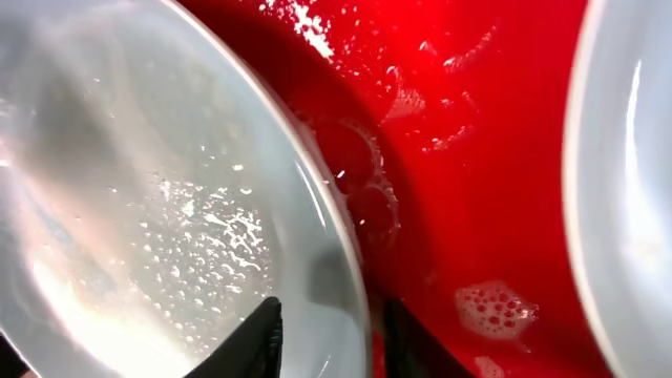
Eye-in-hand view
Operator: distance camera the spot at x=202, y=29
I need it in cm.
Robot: About 8.5 cm from the camera.
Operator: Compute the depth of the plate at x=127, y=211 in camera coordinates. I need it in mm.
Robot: Roughly 119 mm from the viewpoint.
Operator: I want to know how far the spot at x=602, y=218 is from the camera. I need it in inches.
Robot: 2.6 in from the camera.
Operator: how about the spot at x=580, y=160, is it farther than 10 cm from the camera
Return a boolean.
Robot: False
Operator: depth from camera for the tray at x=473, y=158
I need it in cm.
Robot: Approximately 7.4 cm.
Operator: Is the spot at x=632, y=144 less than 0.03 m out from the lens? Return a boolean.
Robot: False
